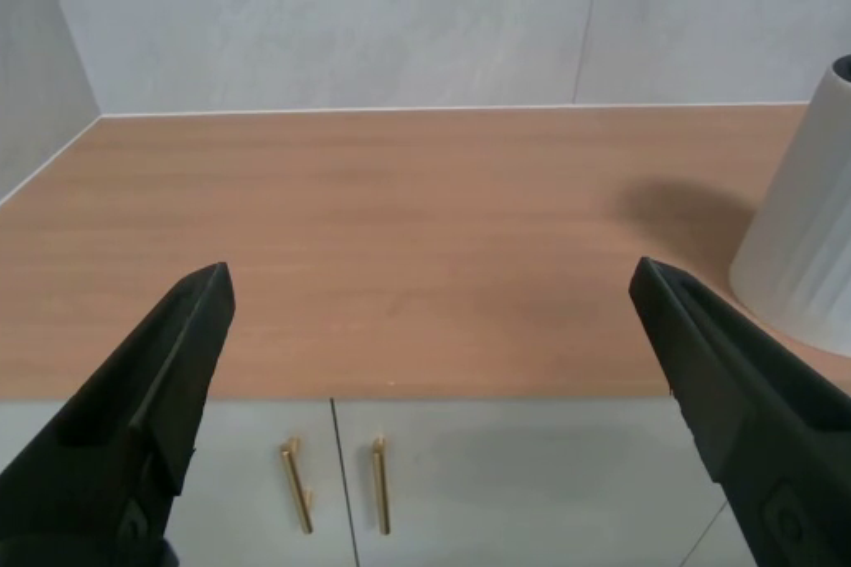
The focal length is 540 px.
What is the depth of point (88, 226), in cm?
62.4
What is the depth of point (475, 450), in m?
0.51
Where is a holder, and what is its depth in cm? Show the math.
Pixel: (843, 215)
Edge pixels: (827, 73), (827, 351)
Size in the image = 351 - 73 = 278 px
Physical size ≈ 22.5 cm
Distance from the camera = focal length · physical size / size in the image = 540 · 22.5 / 278 = 43.7 cm
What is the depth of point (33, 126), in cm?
74.8
